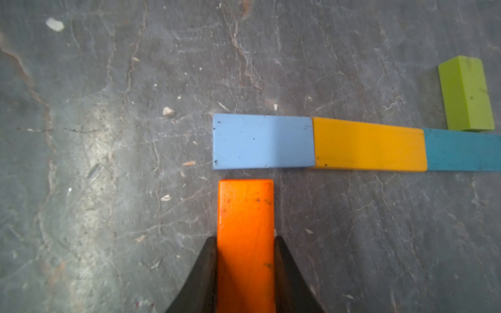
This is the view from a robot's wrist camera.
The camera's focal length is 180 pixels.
Sanity check: how long is the light blue block at (262, 141) really? Use millimeters. 59
Set the gripper width for the light blue block at (262, 141): how wide is it? Use millimeters. 28
How distant is the light blue block at (262, 141) from the orange block at (245, 211)? Use millimeters. 37
